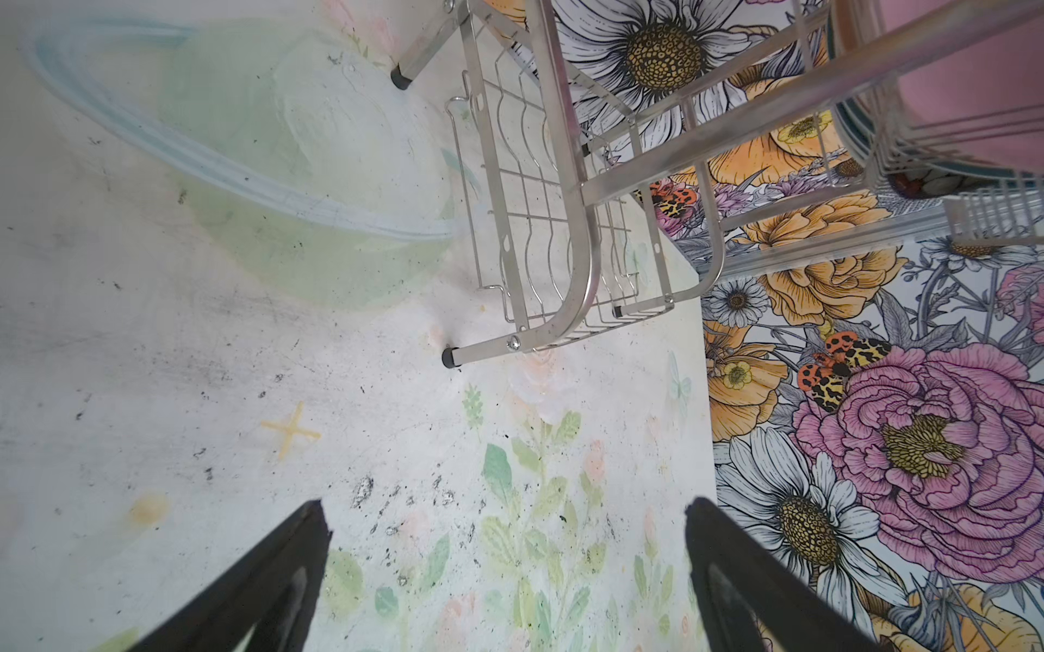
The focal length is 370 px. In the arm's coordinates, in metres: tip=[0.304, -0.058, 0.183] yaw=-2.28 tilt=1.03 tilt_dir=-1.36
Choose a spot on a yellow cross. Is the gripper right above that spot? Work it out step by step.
Yellow cross: at (288, 428)
Where the gripper would land: (292, 475)
Error right in the picture ~ -0.006 m
Error up in the picture ~ 0.024 m
Picture right, in the arm's axes = (cos(yaw), sin(yaw)) = (cos(-2.28), sin(-2.28)) = (-0.651, -0.759)
Picture up, in the arm's axes = (-sin(yaw), cos(yaw)) = (0.759, -0.651)
Move = error right * picture right + error up * picture up = -0.006 * (-0.651, -0.759) + 0.024 * (0.759, -0.651) = (0.022, -0.011) m
Goal = tip + move = (0.304, -0.058) + (0.022, -0.011) = (0.326, -0.069) m
Distance to move = sqrt(0.022**2 + (-0.011)**2) = 0.025 m
Lined up (within 0.02 m)? 0.025 >= 0.02, so no
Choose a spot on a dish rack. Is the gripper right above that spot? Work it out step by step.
Dish rack: at (574, 286)
Where the gripper would land: (292, 475)
Error right in the picture ~ 0.091 m
Error up in the picture ~ 0.095 m
Picture right, in the arm's axes = (cos(yaw), sin(yaw)) = (cos(-2.28), sin(-2.28)) = (-0.651, -0.759)
Picture up, in the arm's axes = (-sin(yaw), cos(yaw)) = (0.759, -0.651)
Move = error right * picture right + error up * picture up = 0.091 * (-0.651, -0.759) + 0.095 * (0.759, -0.651) = (0.013, -0.131) m
Goal = tip + move = (0.304, -0.058) + (0.013, -0.131) = (0.317, -0.189) m
Distance to move = sqrt(0.013**2 + (-0.131)**2) = 0.132 m
Lined up (within 0.02 m)? 0.132 >= 0.02, so no
